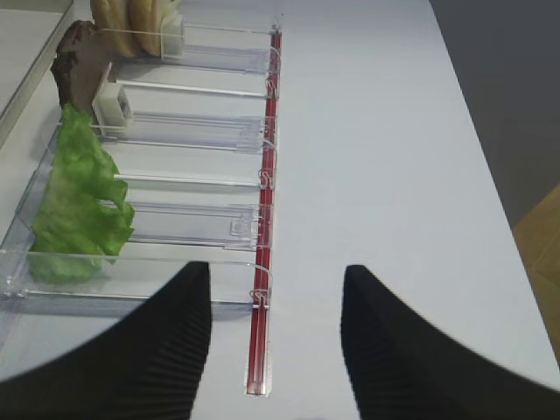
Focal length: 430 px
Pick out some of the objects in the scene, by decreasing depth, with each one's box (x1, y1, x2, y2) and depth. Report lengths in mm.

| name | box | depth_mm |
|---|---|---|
| bread slice | [129, 0, 180, 56] | 383 |
| bread slice | [90, 0, 142, 57] | 376 |
| green lettuce leaf | [29, 104, 134, 283] | 267 |

